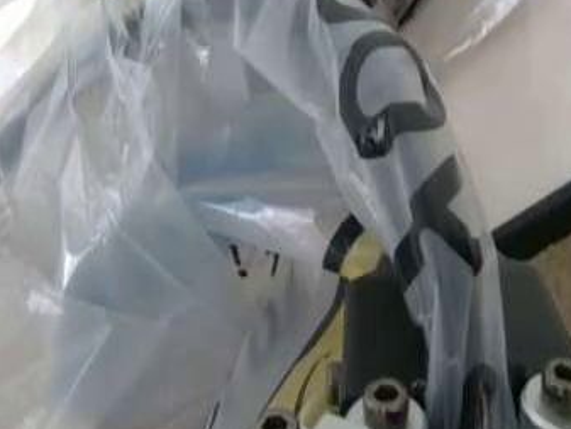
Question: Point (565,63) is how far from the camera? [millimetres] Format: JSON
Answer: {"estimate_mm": 408}

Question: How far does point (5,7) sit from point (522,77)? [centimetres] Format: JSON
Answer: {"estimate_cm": 36}

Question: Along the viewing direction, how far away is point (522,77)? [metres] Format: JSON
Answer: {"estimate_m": 0.42}

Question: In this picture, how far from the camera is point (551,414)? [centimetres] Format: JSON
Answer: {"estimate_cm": 9}

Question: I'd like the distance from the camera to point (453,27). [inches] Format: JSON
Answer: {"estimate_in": 15}

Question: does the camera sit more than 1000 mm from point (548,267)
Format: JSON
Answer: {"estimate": false}

